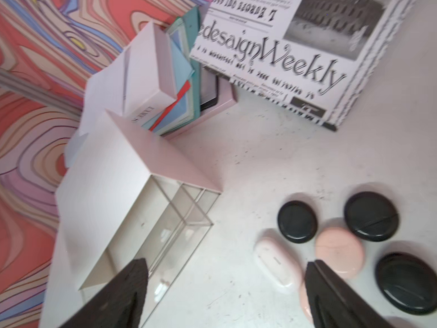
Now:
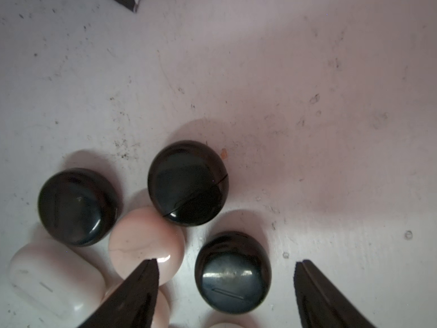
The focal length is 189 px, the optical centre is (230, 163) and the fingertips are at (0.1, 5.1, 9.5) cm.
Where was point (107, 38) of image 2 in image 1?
[319, 142]
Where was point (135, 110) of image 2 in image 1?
[331, 175]
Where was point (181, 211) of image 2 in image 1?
[368, 229]
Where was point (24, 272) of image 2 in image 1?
[266, 249]
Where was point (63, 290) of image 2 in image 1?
[286, 264]
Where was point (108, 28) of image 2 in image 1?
[320, 139]
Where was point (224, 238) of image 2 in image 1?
[398, 254]
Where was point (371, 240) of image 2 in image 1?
out of view
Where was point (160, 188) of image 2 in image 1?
[354, 214]
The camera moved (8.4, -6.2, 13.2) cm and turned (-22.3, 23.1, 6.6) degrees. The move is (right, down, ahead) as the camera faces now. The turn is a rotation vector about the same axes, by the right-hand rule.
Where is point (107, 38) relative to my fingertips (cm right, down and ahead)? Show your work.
In image 1: (319, 142)
Lens distortion: small
Corrected for the turn = (319, 142) rotated by (22.3, -23.1, -6.6) degrees = (235, 59)
Shift in x = 235 - 107 = 128 px
Pixels from centre = 235 - 230 = 5 px
Depth = (focal length * move right - pixels from centre * move ahead) / shift = (189 * 8.4 - 5 * 13.2) / 128 = (1587.6 - 66) / 128 = 1521.6 / 128 = 11.9 cm
Right of the camera: about -7.7 cm
Down from the camera: about -7.4 cm
From the fingertips = (right, down, depth) - fingertips = (-7.7, -7.4, 11.9) - (0.1, 5.1, 9.5) = (-7.8, -12.5, 2.4) cm
If I closed now, would that point be between the fingertips? no
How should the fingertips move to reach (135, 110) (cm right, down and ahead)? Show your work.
In image 1: (331, 175)
Lens distortion: small
Corrected for the turn = (331, 175) rotated by (22.3, -23.1, -6.6) degrees = (246, 94)
Shift in x = 246 - 135 = 111 px
Pixels from centre = 246 - 230 = 16 px
Depth = (focal length * move right - pixels from centre * move ahead) / shift = (189 * 8.4 - 16 * 13.2) / 111 = (1587.6 - 211.2) / 111 = 1376.4 / 111 = 12.4 cm
Right of the camera: about -6.2 cm
Down from the camera: about -3.3 cm
From the fingertips = (right, down, depth) - fingertips = (-6.2, -3.3, 12.4) - (0.1, 5.1, 9.5) = (-6.3, -8.4, 2.9) cm
If I closed now, would that point be between the fingertips? no
